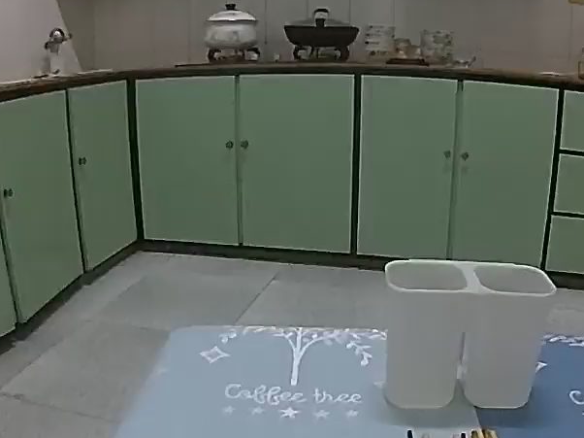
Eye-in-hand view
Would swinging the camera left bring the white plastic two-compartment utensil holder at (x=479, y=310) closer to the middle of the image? no
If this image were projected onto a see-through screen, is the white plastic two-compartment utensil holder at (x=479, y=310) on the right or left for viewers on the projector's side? right
